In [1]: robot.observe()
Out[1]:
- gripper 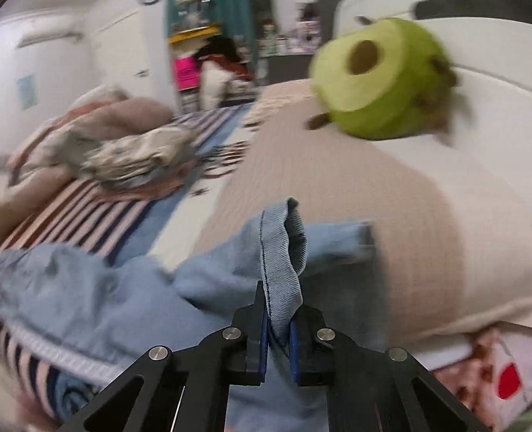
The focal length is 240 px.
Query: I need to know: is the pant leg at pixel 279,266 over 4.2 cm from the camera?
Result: Yes.
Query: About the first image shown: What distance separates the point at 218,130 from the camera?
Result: 83.6 cm or so.
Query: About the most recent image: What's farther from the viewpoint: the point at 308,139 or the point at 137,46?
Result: Farther: the point at 137,46
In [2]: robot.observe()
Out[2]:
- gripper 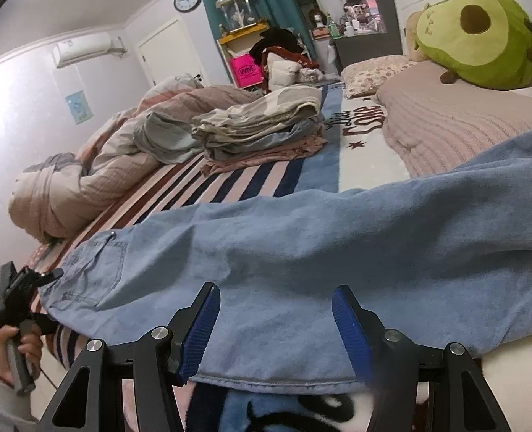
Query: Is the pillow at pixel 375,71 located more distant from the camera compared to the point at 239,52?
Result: No.
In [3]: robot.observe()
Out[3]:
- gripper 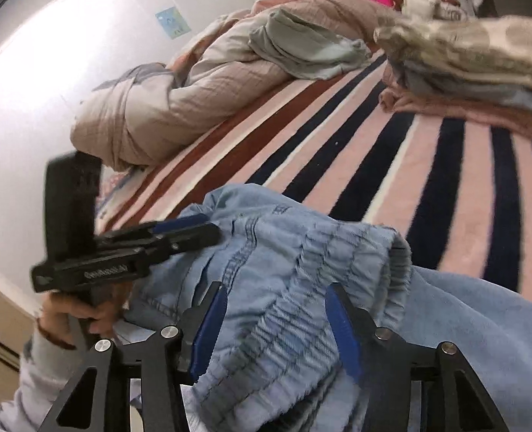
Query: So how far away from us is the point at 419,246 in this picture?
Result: The depth is 13.9 cm.
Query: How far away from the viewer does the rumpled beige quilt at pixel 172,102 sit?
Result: Estimated at 45.3 cm.
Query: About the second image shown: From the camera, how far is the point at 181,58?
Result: Somewhere near 266.3 cm.
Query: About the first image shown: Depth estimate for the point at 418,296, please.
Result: I'd say 13.2 cm.
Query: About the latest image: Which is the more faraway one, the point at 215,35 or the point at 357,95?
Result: I'd go with the point at 215,35.
